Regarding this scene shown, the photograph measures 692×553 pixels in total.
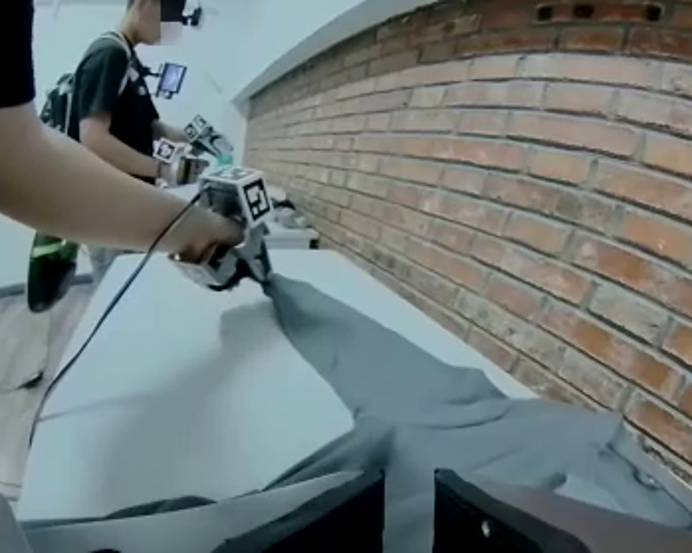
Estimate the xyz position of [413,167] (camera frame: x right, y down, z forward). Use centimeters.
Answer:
(15.3, -26.6, 70.2)

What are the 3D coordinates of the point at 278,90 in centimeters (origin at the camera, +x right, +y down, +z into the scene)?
(-40.6, -105.2, 163.3)

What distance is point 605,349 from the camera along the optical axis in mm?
329

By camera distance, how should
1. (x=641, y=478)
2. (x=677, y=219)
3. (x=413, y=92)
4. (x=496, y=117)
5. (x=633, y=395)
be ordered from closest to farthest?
(x=641, y=478)
(x=677, y=219)
(x=633, y=395)
(x=496, y=117)
(x=413, y=92)

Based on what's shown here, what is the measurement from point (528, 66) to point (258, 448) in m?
0.70

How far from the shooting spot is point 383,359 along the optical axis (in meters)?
0.40

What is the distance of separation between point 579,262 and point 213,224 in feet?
1.72

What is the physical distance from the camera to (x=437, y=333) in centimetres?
51.2

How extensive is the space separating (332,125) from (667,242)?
104.4 cm

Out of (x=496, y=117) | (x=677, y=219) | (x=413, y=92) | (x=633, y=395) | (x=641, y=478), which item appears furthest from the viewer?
(x=413, y=92)

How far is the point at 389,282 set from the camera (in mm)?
784

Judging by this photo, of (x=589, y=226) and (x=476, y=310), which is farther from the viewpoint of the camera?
(x=476, y=310)

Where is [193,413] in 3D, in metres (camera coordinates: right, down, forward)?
(-0.161, 0.132, 0.279)

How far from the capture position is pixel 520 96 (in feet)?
1.49

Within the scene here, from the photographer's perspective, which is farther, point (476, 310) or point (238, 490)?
point (476, 310)

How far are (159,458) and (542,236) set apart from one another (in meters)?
0.58

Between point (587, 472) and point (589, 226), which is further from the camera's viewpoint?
point (589, 226)

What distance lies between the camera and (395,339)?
45.6cm

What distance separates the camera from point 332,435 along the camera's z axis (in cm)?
27.1

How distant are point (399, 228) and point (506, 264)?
1.029ft

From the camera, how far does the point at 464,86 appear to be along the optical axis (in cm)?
56.3

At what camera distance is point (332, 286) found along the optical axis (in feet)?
2.19

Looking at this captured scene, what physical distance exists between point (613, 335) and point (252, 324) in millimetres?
550
